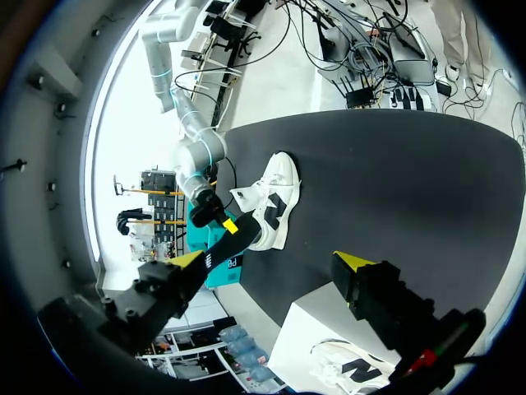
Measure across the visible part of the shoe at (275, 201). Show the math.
True span ~ 15.1 cm
Edge pixels: (244, 212), (299, 194)
Span in the image = sqrt((299 - 244)**2 + (212 - 194)**2) = 58 px
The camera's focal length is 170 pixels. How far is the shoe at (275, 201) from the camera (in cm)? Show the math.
Depth = focal length * true span / span in the image = 170 * 15.1 / 58 = 44.3 cm
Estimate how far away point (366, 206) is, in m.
0.31
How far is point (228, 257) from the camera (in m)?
0.41
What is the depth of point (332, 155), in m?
0.39
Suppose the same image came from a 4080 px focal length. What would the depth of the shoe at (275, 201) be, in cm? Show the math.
Depth = focal length * true span / span in the image = 4080 * 15.1 / 58 = 1062.2 cm
